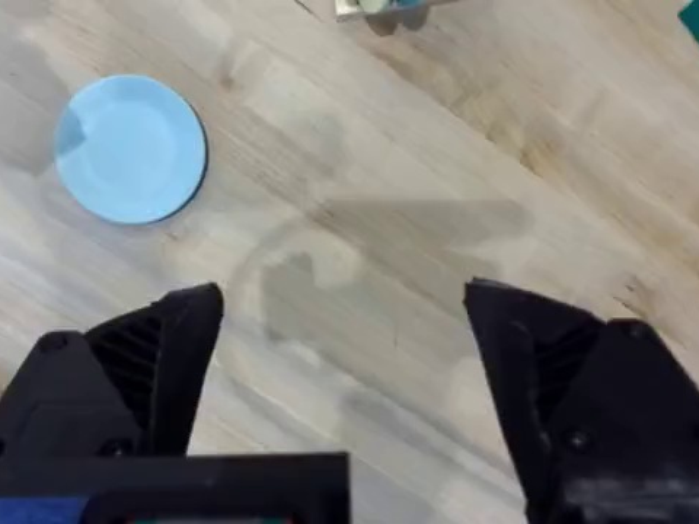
[INFO] width of the blue plate at column 131, row 144: 12 centimetres.
[INFO] the blue plate at column 131, row 144 camera depth: 42 centimetres.
